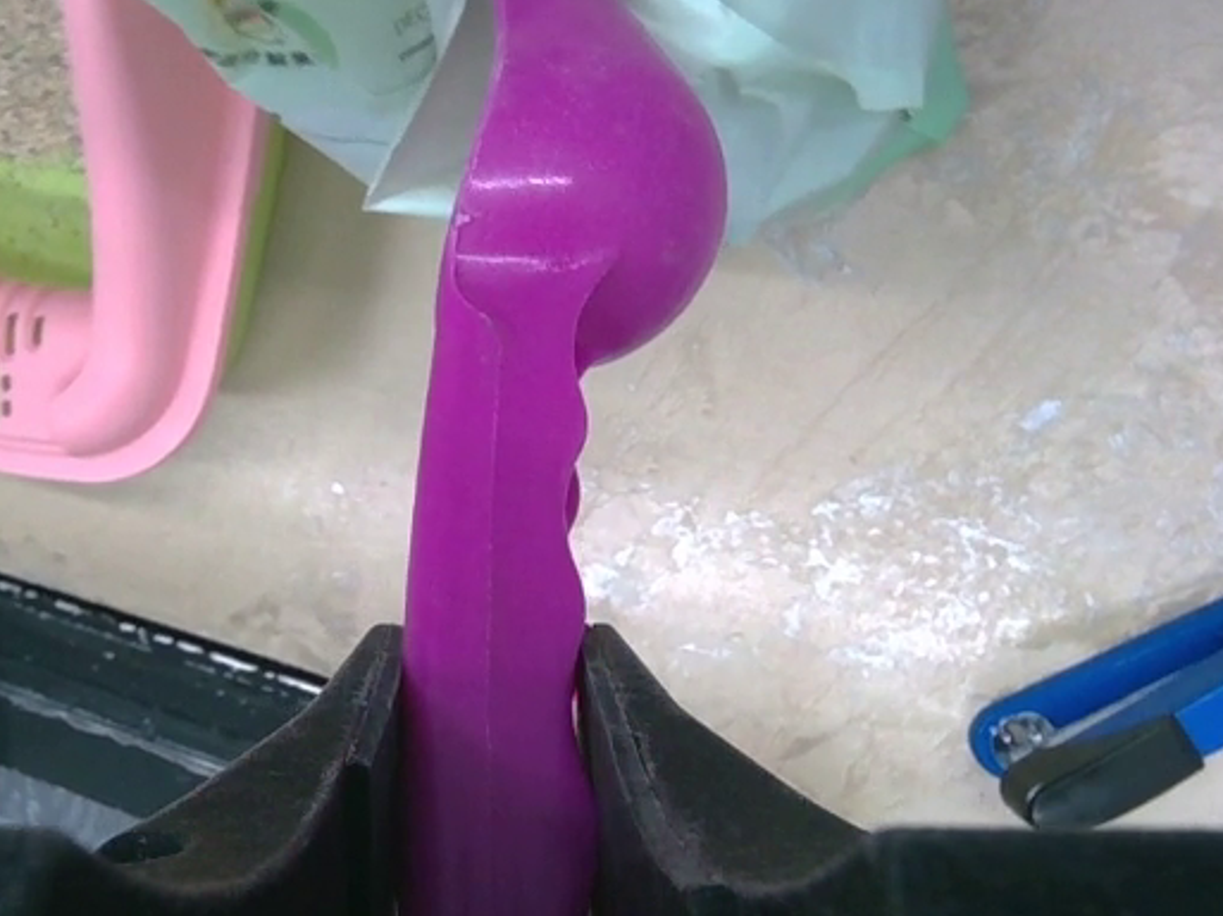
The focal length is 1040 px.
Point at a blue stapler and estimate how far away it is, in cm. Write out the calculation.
Location: (1095, 735)
Opposite edges: (1159, 628), (1215, 750)
Apparent span = sqrt((1215 - 1159)^2 + (750 - 628)^2) = 134 px
True span: about 5.3 cm
Distance from the camera = focal length * true span / apparent span = 1040 * 5.3 / 134 = 41.1 cm
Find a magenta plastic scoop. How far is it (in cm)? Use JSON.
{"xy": [590, 211], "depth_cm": 16.1}
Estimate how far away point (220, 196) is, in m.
0.359
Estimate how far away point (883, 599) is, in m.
0.436
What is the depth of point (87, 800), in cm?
56.5
